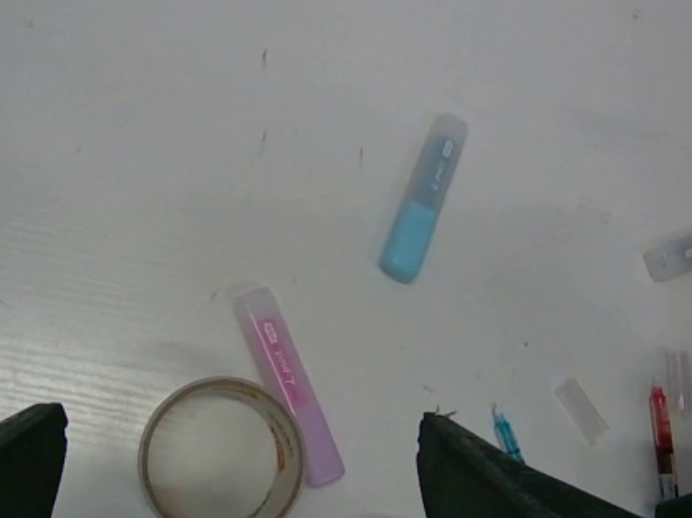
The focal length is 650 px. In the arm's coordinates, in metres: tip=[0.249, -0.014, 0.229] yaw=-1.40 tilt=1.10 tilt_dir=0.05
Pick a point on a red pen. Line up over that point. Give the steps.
Red pen: at (658, 404)
Where the gripper would land: (159, 457)
Gap right in the picture ≈ 0.333 m
Gap up in the picture ≈ 0.041 m
Picture right, in the arm's axes = (cos(yaw), sin(yaw)) = (cos(-1.40), sin(-1.40)) = (0.170, -0.985)
Picture up, in the arm's axes = (-sin(yaw), cos(yaw)) = (0.985, 0.170)
Move = gap right · picture right + gap up · picture up = 0.333 · (0.170, -0.985) + 0.041 · (0.985, 0.170) = (0.097, -0.321) m
Target = tip + move = (0.249, -0.014) + (0.097, -0.321) = (0.346, -0.335) m
Length of the move = √(0.097² + (-0.321)²) = 0.335 m
Already lined up (within 0.02 m)? 0.335 ≥ 0.02, so no
